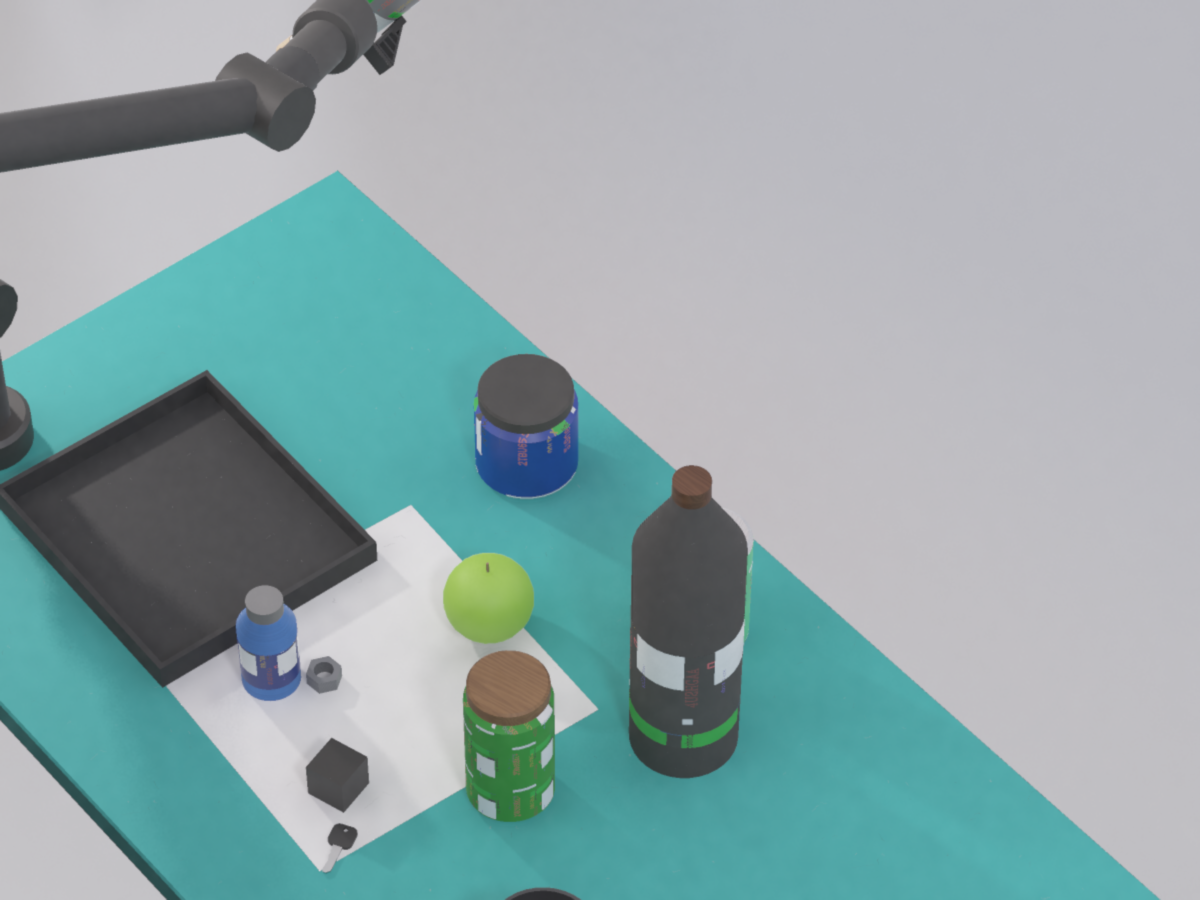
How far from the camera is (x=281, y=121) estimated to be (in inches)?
127.23

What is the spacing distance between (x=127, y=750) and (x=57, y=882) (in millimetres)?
1064

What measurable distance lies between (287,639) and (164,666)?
11.2 centimetres

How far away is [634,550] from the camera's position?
295.0 cm

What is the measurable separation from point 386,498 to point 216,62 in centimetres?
179.0

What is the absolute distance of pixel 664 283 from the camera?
15.489 ft

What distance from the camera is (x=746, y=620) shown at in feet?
10.394

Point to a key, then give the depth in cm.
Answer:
(339, 843), 305.4 cm

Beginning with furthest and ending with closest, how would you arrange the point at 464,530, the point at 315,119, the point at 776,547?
the point at 315,119 > the point at 776,547 > the point at 464,530

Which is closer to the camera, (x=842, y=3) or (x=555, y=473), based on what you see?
(x=555, y=473)

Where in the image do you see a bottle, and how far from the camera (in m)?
(268, 645), 3.098 m

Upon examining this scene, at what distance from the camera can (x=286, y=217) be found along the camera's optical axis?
3.511 metres

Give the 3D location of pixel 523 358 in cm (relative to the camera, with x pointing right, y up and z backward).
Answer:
(-6.4, 7.6, -326.8)

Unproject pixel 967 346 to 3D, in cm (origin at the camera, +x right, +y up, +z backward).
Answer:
(43.8, 12.3, -465.5)

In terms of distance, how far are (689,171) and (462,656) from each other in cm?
175.8

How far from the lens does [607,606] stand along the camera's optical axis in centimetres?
321.7

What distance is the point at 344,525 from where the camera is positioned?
3256 millimetres

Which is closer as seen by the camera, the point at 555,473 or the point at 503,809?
the point at 503,809

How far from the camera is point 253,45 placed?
4.995 meters
